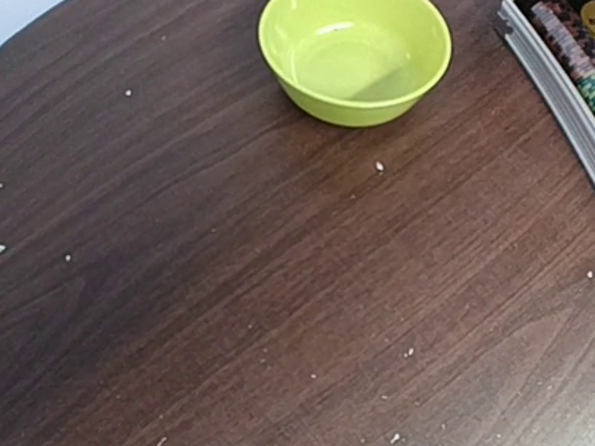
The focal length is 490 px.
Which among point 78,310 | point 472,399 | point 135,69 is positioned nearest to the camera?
point 472,399

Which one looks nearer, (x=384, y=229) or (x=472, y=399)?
(x=472, y=399)

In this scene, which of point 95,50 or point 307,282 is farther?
point 95,50

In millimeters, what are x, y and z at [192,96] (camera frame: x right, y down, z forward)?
(-70, -87, 323)

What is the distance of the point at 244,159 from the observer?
0.304 metres

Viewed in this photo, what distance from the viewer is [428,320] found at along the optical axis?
267mm

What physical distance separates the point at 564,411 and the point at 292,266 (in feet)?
0.602

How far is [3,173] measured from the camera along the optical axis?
1.001 ft

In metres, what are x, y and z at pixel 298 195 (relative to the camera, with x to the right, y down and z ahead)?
(0.000, -0.016, 0.295)

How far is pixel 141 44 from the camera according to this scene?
34.2 centimetres

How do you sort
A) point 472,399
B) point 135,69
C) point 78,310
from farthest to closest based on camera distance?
point 135,69
point 78,310
point 472,399

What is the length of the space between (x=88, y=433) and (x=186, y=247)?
12.3 cm

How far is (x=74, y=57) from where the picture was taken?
13.42 inches

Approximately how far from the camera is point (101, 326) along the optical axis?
0.267 metres

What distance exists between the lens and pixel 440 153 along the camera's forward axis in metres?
0.305

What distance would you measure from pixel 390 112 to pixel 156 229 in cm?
15.3

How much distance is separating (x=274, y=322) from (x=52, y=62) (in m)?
0.265

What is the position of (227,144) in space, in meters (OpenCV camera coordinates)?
(-0.044, -0.050, 0.308)

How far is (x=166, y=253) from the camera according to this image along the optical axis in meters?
0.282

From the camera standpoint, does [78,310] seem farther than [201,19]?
No

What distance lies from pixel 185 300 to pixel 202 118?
12.1 cm

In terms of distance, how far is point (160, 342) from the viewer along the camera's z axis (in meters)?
0.263

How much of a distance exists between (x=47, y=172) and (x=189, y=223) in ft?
0.366
